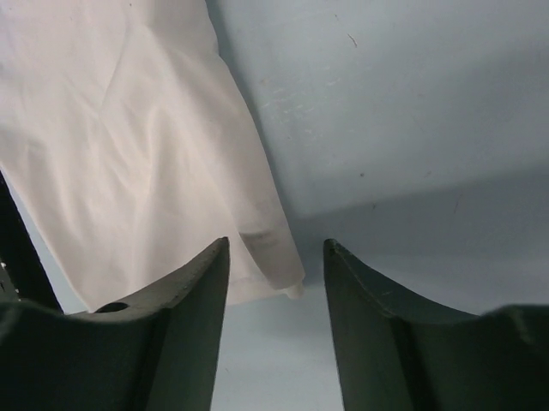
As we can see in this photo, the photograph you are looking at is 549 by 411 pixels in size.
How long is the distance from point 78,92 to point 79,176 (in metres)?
0.047

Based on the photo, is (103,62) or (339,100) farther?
(103,62)

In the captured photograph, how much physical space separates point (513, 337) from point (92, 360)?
0.053m

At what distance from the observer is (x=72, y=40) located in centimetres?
16.9

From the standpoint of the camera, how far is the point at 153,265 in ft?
0.626

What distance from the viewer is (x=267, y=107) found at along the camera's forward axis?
0.473 ft

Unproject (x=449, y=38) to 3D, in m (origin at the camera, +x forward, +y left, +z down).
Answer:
(0.117, -0.060, -0.060)

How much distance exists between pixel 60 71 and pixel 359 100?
158 millimetres

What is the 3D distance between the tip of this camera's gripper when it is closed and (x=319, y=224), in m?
0.022

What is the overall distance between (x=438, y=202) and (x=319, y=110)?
60 mm

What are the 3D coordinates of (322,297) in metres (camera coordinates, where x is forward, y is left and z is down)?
(0.160, -0.021, 0.043)

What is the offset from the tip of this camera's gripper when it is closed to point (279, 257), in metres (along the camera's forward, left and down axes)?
(0.002, -0.002, 0.005)

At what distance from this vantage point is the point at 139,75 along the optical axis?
14.6cm

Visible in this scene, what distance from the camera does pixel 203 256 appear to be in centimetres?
11.9

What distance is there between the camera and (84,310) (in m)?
0.223

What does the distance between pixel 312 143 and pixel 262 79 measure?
3.5 centimetres

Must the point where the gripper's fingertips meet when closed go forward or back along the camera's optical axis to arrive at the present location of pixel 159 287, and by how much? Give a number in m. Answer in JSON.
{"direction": "back", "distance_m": 0.058}

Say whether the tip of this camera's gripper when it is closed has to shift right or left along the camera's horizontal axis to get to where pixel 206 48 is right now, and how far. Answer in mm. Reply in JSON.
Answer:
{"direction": "left", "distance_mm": 28}

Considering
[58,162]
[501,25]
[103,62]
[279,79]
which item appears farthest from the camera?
[58,162]

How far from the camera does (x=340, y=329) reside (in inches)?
4.21

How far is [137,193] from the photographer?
0.181 m

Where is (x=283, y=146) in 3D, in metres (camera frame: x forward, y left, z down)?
(0.146, -0.002, -0.027)

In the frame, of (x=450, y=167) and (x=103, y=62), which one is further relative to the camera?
(x=103, y=62)

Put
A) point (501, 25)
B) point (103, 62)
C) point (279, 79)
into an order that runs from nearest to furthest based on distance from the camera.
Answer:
point (501, 25) → point (279, 79) → point (103, 62)

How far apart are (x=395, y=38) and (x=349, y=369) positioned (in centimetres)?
11.4

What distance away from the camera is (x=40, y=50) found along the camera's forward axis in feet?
0.583

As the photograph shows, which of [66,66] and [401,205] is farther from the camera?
[66,66]
